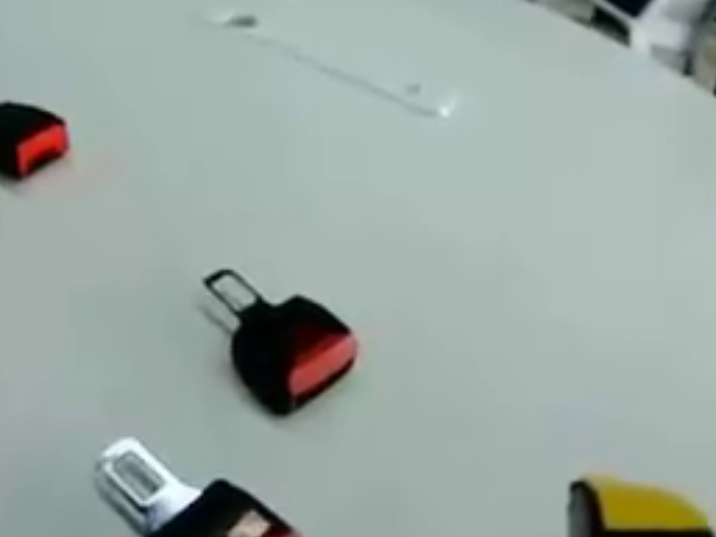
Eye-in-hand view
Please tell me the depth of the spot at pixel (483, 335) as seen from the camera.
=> About 34.8 centimeters
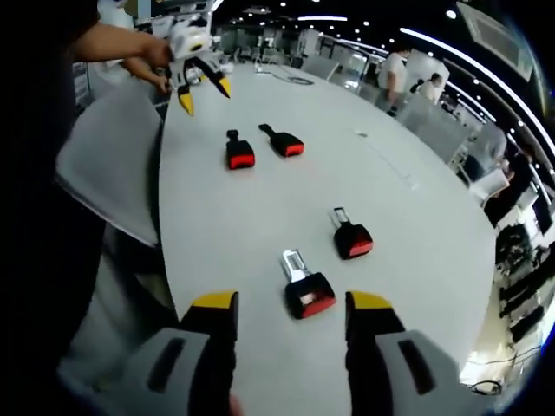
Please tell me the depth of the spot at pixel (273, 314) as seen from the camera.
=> About 19.0 centimeters
